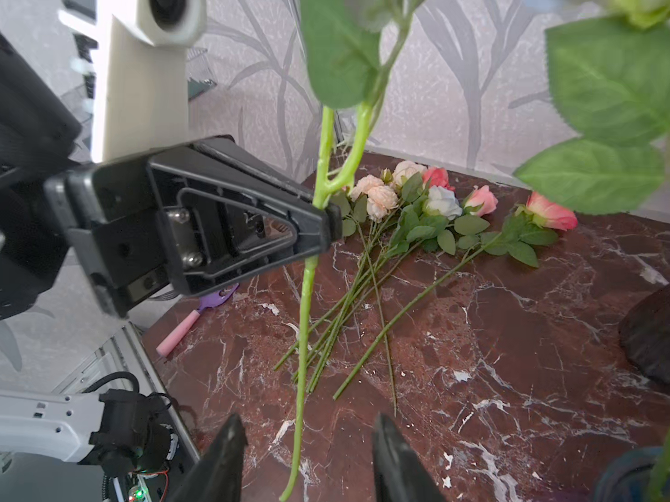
Quick one: depth of the surface at (x=555, y=447)? Tell me briefly. Answer: 0.383 m.
Distance from camera to the surface at (x=402, y=392) minus distance to the surface at (x=252, y=257): what is it? Answer in a sentence. Answer: The surface at (x=402, y=392) is farther by 0.321 m.
Check: the surface at (x=8, y=75) nearer than 0.096 m to camera? Answer yes or no. Answer: No
Which is nearest the camera out of the surface at (x=106, y=193) and the surface at (x=8, y=65)? Tell me briefly. Answer: The surface at (x=106, y=193), I think.
What distance is the surface at (x=259, y=207) from the camera at? Tell me briefly. Answer: Close to 0.122 m.
Taking depth into account, what's the distance between the surface at (x=555, y=447) and the surface at (x=8, y=75)? Tell me briefly. Answer: Roughly 0.562 m in a straight line.
